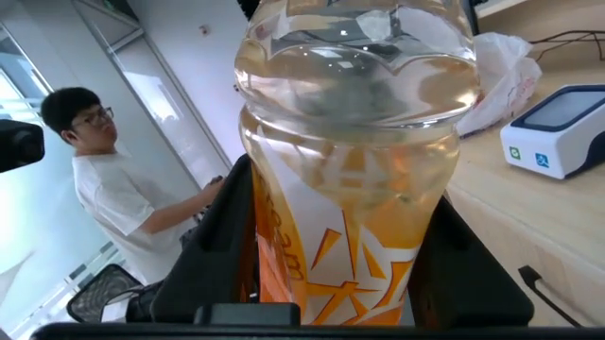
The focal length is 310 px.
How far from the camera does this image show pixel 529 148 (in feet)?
1.262

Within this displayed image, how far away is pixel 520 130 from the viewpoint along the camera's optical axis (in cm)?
40.0

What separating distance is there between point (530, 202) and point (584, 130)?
0.096 m

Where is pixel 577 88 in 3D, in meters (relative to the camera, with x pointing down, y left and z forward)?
(-0.100, -0.343, 0.397)

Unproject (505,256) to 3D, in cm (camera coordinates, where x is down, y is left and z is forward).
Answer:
(10.1, -22.9, 35.9)

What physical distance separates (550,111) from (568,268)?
0.732ft

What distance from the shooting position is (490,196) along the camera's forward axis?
39.7 cm

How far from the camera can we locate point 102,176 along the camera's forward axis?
1.092 metres

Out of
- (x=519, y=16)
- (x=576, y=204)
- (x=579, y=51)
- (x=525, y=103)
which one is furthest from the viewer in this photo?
(x=519, y=16)

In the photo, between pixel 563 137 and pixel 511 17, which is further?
pixel 511 17

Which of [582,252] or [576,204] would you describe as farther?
[576,204]

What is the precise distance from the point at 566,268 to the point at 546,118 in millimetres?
206

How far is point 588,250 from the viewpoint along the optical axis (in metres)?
0.263

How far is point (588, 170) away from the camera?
13.60 inches

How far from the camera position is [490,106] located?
21.93 inches

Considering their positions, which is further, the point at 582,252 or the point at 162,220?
the point at 162,220

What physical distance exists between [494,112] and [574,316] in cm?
37.9

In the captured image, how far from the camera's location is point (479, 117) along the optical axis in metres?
0.567

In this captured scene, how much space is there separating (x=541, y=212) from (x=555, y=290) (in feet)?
0.262

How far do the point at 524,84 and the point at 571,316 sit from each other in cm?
41.5

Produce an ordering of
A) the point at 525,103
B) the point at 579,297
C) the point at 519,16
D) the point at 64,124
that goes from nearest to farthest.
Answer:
the point at 579,297 < the point at 525,103 < the point at 519,16 < the point at 64,124

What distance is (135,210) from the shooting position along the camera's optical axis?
1.103m

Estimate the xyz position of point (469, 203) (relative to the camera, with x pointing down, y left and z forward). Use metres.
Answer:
(0.047, -0.218, 0.415)
